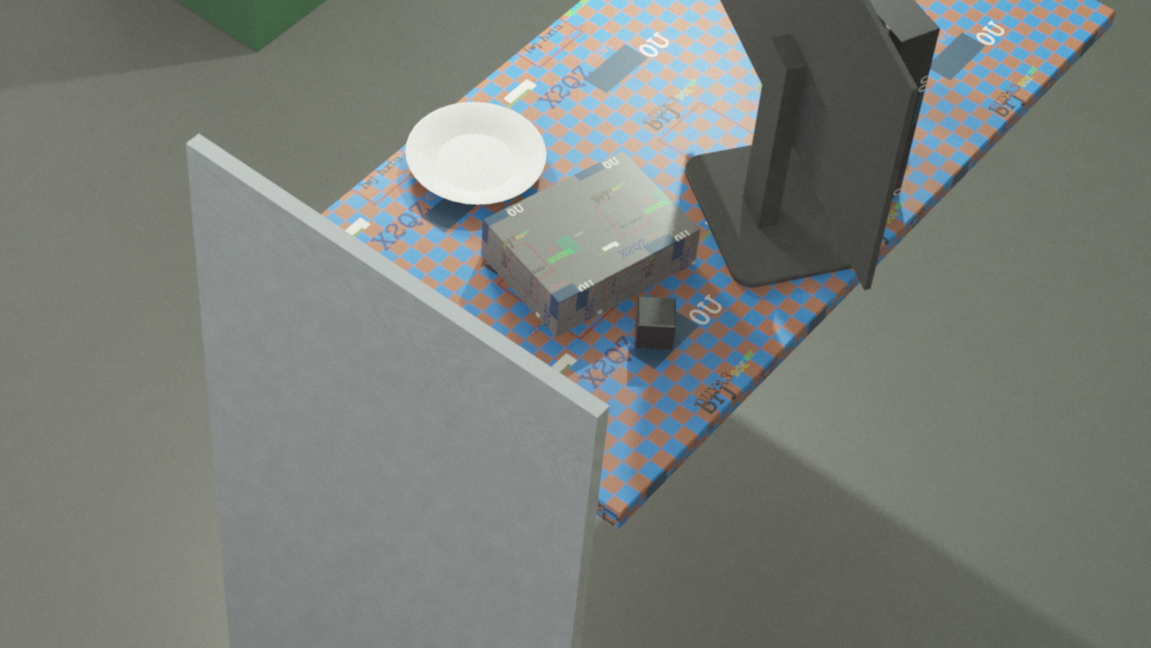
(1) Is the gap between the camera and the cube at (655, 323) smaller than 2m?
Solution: No
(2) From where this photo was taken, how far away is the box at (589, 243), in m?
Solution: The camera is 2.86m from the box at (589, 243).
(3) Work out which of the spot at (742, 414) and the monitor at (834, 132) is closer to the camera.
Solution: Pretty sure it's the monitor at (834, 132).
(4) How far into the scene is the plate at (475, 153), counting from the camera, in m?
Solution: It's about 3.02m away.
